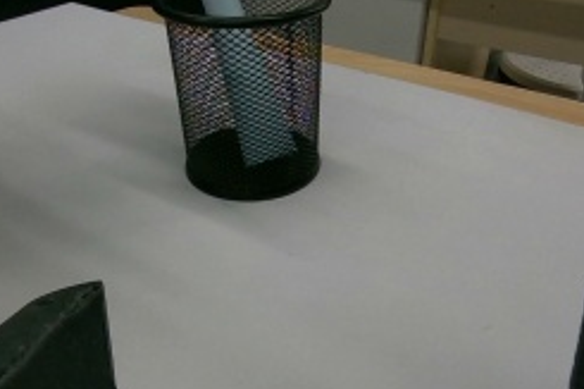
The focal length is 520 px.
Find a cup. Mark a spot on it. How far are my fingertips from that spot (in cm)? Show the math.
Where the fingertips would meet: at (337, 299), depth ≈ 11.2 cm
Cup: at (253, 91), depth ≈ 25.7 cm
Forward = object depth − fingertip depth = 25.7 − 11.2 = 14.5 cm
Right of the fingertips ≈ -3.0 cm
Down from the fingertips ≈ -9.4 cm
Straight-line distance = √(forward² + right² + down²) = √(14.5² + (-3.0)² + (-9.4)²) = 17.5 cm
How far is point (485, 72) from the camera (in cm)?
195.3
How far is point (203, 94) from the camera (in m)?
0.261
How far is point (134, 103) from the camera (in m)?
0.397
